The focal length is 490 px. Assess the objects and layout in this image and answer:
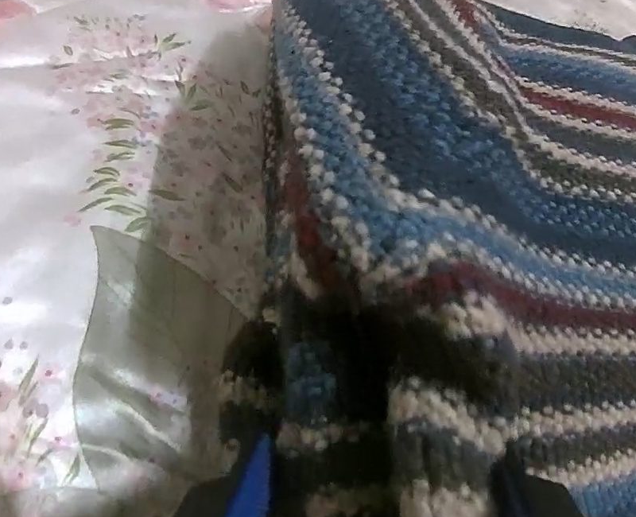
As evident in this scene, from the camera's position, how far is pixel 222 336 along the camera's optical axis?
0.150 metres

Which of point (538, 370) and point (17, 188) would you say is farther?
point (17, 188)

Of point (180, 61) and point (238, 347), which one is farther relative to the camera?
point (180, 61)

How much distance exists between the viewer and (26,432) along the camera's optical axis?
0.113 metres

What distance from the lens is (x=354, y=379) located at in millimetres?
104

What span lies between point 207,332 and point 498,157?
0.327 ft

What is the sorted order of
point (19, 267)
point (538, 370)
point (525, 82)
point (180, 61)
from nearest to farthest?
point (538, 370), point (19, 267), point (525, 82), point (180, 61)

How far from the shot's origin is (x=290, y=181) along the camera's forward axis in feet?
0.378

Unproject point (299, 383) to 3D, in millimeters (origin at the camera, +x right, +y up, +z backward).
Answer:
(-4, -27, -105)

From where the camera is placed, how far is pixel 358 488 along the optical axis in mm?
97

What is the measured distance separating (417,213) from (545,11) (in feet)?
1.179

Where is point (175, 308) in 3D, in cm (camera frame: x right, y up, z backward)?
(-4.5, -1.5, -14.8)

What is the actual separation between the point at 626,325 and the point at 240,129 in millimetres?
160

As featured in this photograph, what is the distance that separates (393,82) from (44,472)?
138 millimetres

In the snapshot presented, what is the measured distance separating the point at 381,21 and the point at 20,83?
5.88 inches

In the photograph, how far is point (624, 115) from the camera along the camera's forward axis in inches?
6.99

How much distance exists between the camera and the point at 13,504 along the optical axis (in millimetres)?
102

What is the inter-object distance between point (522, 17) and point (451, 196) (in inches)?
7.28

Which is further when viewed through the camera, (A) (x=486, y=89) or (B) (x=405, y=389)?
(A) (x=486, y=89)

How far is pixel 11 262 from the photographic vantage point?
134 mm

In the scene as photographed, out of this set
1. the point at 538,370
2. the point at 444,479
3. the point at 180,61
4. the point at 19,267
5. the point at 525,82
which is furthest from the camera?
the point at 180,61

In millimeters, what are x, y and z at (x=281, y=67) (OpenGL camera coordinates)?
(-12, 56, -136)

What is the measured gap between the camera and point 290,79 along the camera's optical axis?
0.423 feet
